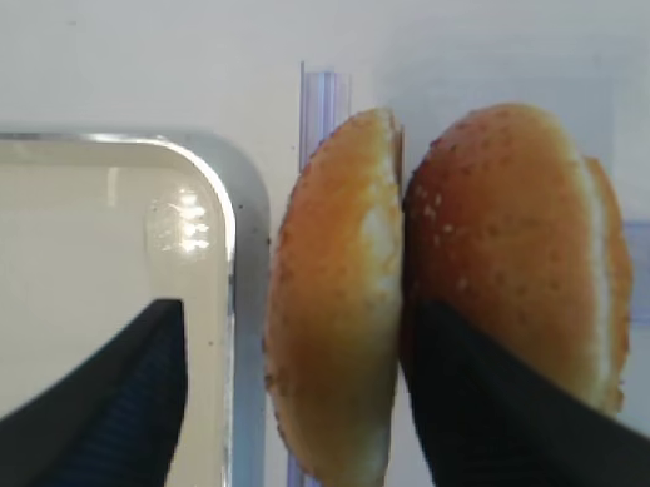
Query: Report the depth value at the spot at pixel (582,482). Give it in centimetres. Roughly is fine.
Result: 6 centimetres
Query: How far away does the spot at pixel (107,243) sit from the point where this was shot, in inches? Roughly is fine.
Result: 8 inches
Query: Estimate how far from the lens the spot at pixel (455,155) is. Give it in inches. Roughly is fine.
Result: 5 inches
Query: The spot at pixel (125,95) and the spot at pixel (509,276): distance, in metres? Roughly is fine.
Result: 0.15 metres
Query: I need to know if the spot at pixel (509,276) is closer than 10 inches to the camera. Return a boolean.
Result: true
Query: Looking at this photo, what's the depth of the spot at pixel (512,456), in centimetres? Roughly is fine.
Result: 7 centimetres
